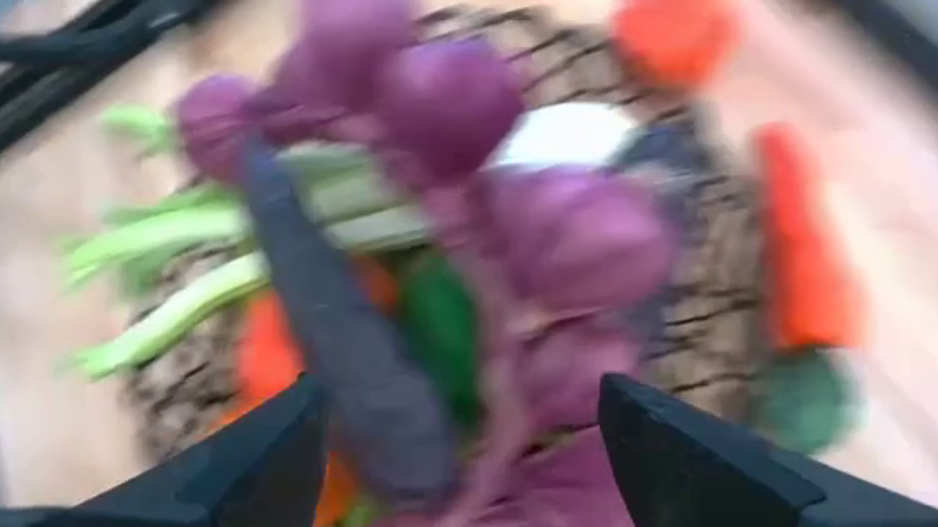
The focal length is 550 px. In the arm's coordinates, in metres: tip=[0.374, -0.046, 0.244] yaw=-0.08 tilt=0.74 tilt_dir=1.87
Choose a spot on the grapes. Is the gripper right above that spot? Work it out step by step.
Grapes: pixel (559, 248)
Where the gripper would land: (527, 426)
Error right in the image ≈ 0.016 m
Error up in the image ≈ 0.048 m
Image right, in the arm's axes = (cos(yaw), sin(yaw)) = (cos(-0.08), sin(-0.08)) = (0.997, -0.080)
Image up, in the arm's axes = (-sin(yaw), cos(yaw)) = (0.080, 0.997)
Move = error right × image right + error up × image up = 0.016 × (0.997, -0.080) + 0.048 × (0.080, 0.997) = (0.020, 0.047) m
Goal = tip + move = (0.374, -0.046) + (0.020, 0.047) = (0.394, 0.001) m
Distance to move = √(0.020² + 0.047²) = 0.051 m
Lined up (within 0.02 m)? 0.051 ≥ 0.02, so no
